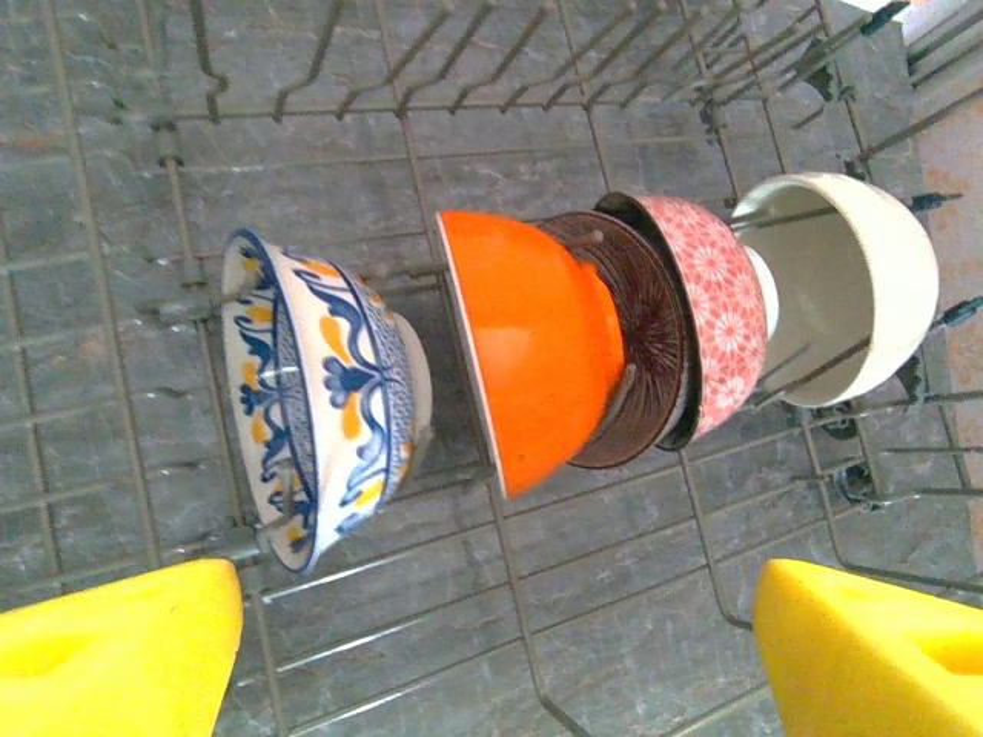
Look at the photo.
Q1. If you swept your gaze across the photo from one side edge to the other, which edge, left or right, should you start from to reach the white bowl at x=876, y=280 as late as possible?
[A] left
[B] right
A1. A

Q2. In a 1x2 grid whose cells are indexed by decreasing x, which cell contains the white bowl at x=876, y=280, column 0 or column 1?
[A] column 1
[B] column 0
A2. B

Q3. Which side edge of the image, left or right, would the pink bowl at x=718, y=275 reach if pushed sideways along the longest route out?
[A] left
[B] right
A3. A

